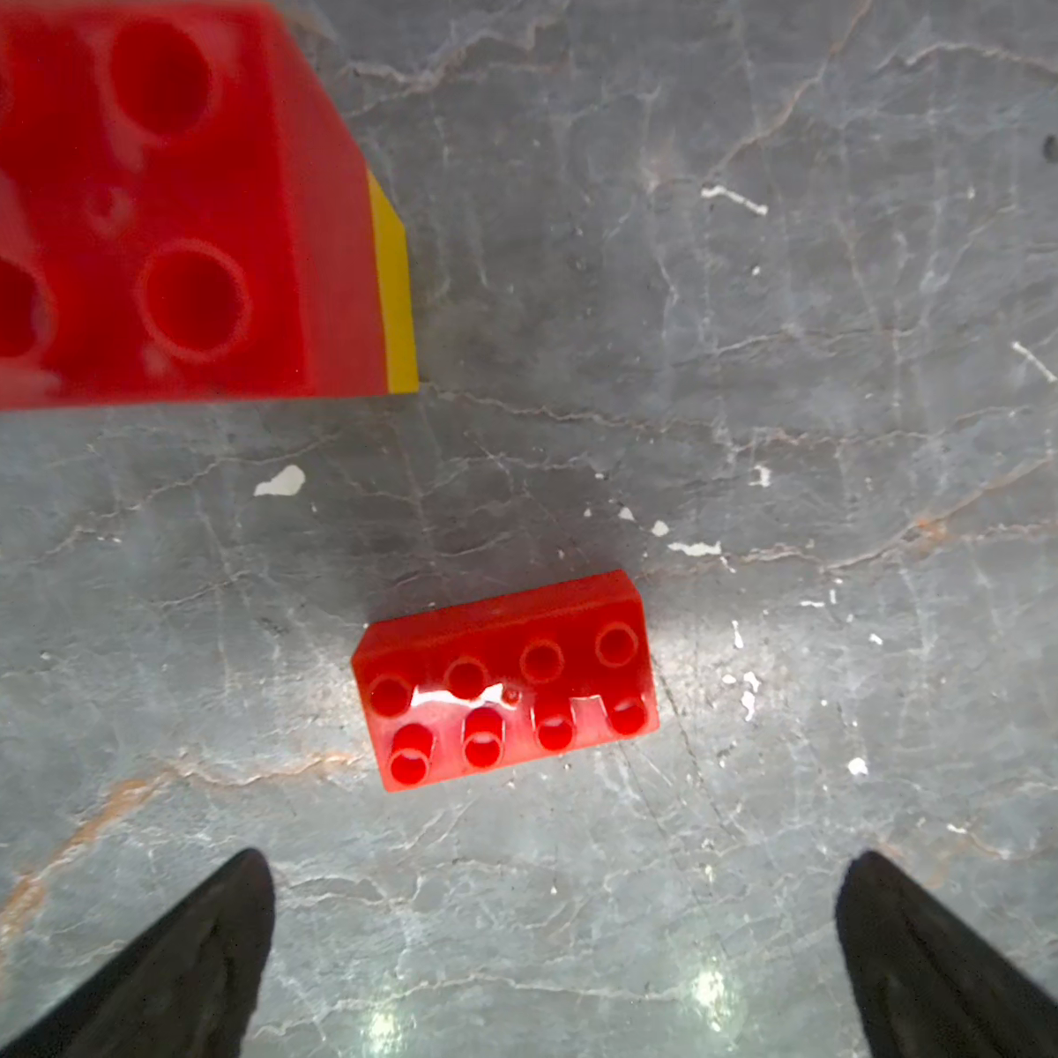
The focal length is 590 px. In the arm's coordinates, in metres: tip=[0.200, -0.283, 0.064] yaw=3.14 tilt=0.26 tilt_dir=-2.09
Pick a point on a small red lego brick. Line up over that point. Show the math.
Small red lego brick: at (506, 679)
Spot straight below the gripper: (539, 741)
Gap right in the picture ≈ -0.006 m
Gap up in the picture ≈ 0.013 m
Picture right, in the arm's axes = (cos(yaw), sin(yaw)) = (cos(3.14), sin(3.14)) = (-1.000, 0.002)
Picture up, in the arm's axes = (-sin(yaw), cos(yaw)) = (-0.002, -1.000)
Move = gap right × picture right + gap up × picture up = -0.006 × (-1.000, 0.002) + 0.013 × (-0.002, -1.000) = (0.006, -0.013) m
Goal = tip + move = (0.200, -0.283) + (0.006, -0.013) = (0.206, -0.296) m
Length of the move = √(0.006² + (-0.013)²) = 0.014 m
Lined up before moving (within 0.02 m)? 0.014 < 0.02, so yes
